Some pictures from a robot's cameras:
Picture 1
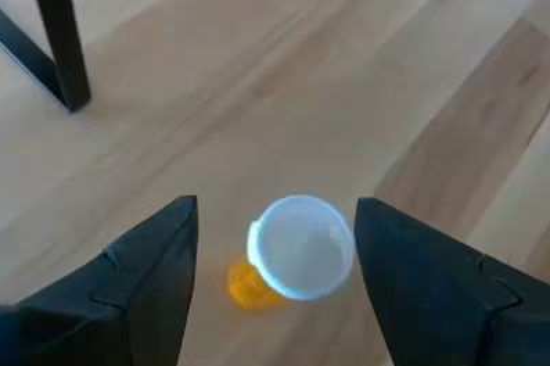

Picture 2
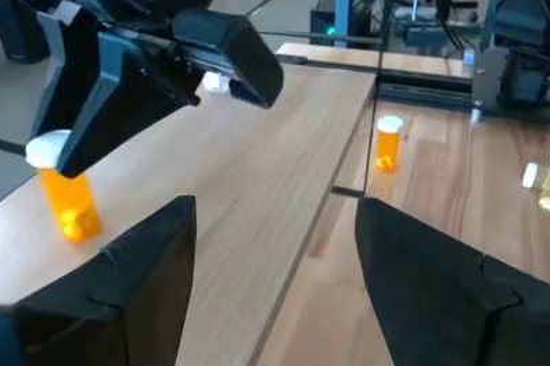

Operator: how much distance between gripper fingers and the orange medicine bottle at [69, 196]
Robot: approx 18.2 cm
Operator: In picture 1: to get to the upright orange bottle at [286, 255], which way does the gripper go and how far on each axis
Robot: Travel 0.0 cm to the right, 1.0 cm down and 0.1 cm back.
